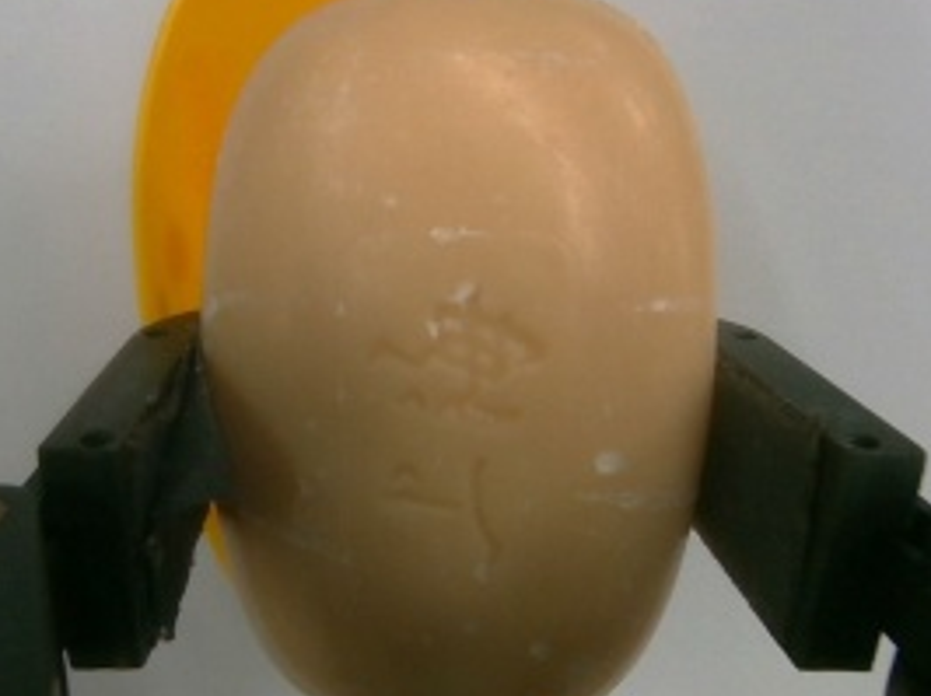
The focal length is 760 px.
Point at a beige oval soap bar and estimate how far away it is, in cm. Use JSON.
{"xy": [460, 309], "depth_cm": 7.5}
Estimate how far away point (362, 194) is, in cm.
7.6
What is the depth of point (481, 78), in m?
0.076
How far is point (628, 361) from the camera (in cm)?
7.8
